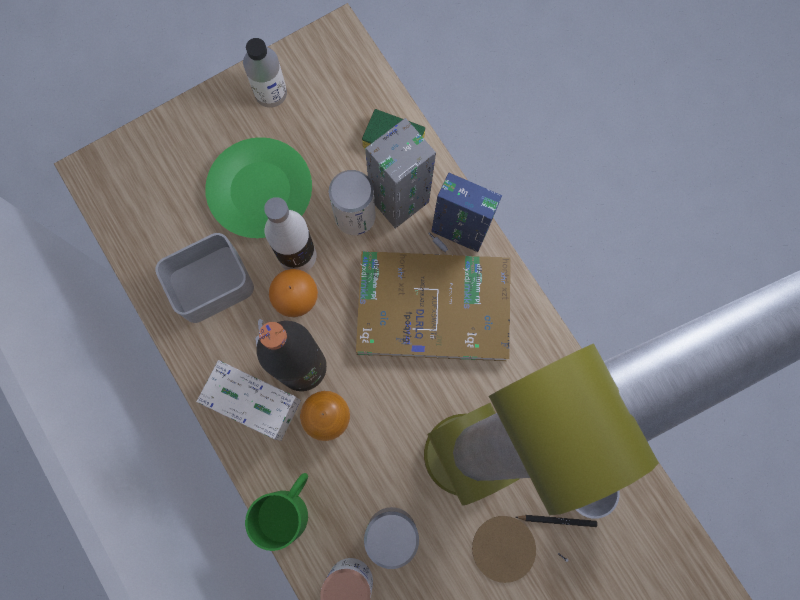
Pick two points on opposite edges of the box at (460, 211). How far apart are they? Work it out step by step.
True size: about 8.1 cm
Opposite edges: (437, 201), (489, 223)
Size in the image = sqrt((489 - 437)^2 + (223 - 201)^2) = 56 px
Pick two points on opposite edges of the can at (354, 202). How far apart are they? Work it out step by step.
True size: about 6.4 cm
Opposite edges: (331, 204), (374, 201)
Size in the image = sqrt((374 - 331)^2 + (204 - 201)^2) = 43 px
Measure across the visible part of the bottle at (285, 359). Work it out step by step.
True size: about 7.1 cm
Opposite edges: (271, 374), (310, 335)
Size in the image = sqrt((310 - 271)^2 + (374 - 335)^2) = 55 px
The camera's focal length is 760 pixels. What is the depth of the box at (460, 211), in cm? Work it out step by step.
Depth = focal length * true size / size in the image = 760 * 8.1 / 56 = 109.9 cm
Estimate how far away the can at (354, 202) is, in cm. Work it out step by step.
Depth = focal length * true size / size in the image = 760 * 6.4 / 43 = 113.1 cm
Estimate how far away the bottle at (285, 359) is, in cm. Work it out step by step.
Depth = focal length * true size / size in the image = 760 * 7.1 / 55 = 98.1 cm
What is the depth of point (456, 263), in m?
1.177
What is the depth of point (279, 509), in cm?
112.0
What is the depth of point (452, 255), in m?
1.181
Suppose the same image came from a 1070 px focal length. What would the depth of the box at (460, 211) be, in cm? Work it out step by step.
Depth = focal length * true size / size in the image = 1070 * 8.1 / 56 = 154.8 cm
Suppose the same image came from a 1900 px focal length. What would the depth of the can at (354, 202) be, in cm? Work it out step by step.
Depth = focal length * true size / size in the image = 1900 * 6.4 / 43 = 282.8 cm
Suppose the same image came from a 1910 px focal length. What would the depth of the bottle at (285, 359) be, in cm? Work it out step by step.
Depth = focal length * true size / size in the image = 1910 * 7.1 / 55 = 246.6 cm
